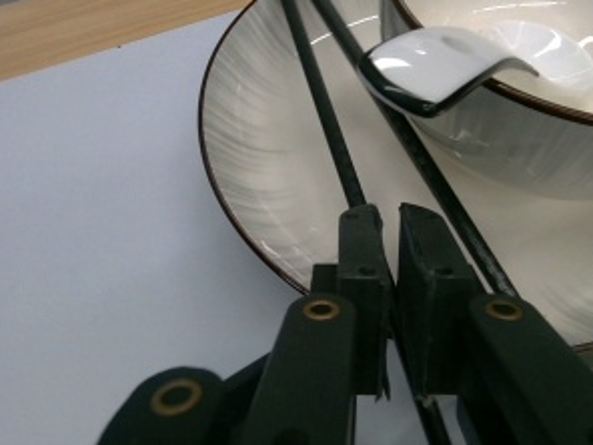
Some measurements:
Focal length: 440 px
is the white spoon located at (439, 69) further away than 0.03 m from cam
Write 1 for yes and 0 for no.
1

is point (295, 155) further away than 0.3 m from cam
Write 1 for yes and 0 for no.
0

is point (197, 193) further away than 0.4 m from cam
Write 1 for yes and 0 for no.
0

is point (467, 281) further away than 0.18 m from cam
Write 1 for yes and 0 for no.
0

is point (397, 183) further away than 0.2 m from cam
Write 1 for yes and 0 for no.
0

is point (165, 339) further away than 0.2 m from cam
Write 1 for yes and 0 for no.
0

